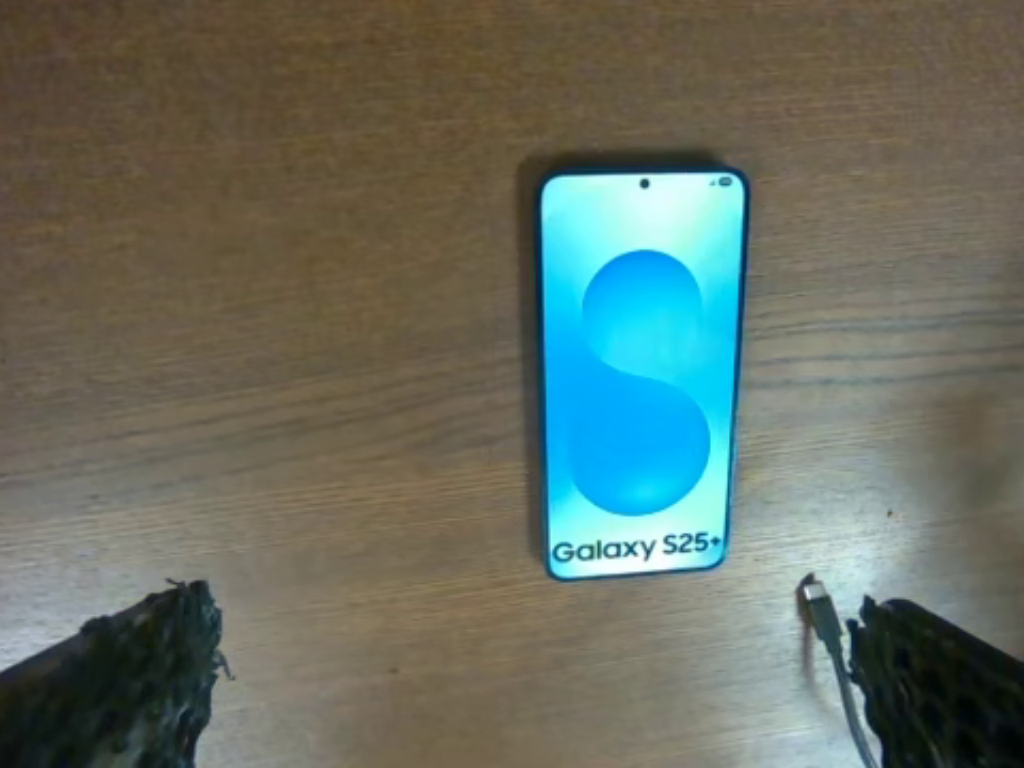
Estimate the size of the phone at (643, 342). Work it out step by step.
Physical size ≈ 15.5 cm
Edges: (643, 171), (643, 572)
Size in pixels = 572 - 171 = 401 px
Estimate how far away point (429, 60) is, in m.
0.228
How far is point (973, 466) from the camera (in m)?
0.296
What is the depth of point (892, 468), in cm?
29.2
